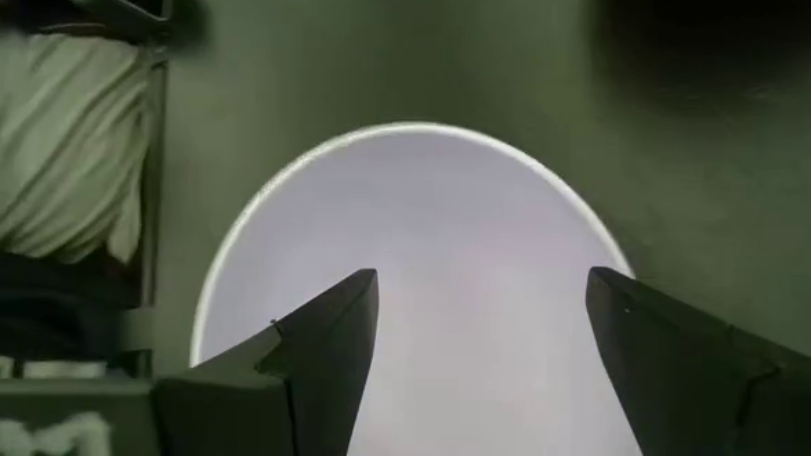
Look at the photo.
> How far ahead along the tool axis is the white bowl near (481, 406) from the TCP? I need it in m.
0.051
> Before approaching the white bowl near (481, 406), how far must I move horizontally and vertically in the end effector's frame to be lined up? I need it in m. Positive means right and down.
0.008, 0.089
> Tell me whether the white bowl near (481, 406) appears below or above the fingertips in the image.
below
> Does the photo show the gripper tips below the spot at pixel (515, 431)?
no
